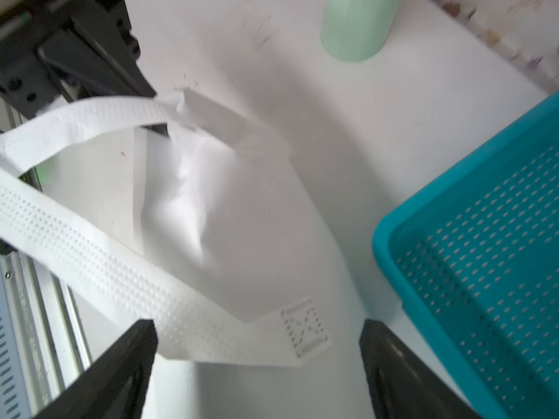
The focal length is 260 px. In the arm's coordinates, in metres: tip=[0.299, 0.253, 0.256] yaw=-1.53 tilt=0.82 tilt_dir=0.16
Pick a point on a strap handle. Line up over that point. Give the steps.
Strap handle: at (73, 237)
Where the gripper would land: (279, 301)
Gap right in the image ≈ -0.079 m
Gap up in the image ≈ 0.032 m
Image right, in the arm's axes = (cos(yaw), sin(yaw)) = (cos(-1.53), sin(-1.53)) = (0.041, -0.999)
Image up, in the arm's axes = (-sin(yaw), cos(yaw)) = (0.999, 0.041)
Move = gap right · image right + gap up · image up = -0.079 · (0.041, -0.999) + 0.032 · (0.999, 0.041) = (0.029, 0.080) m
Goal = tip + move = (0.299, 0.253) + (0.029, 0.080) = (0.328, 0.333) m
Length of the move = √(0.029² + 0.080²) = 0.085 m
Lined up already (within 0.02 m)? 0.085 ≥ 0.02, so no
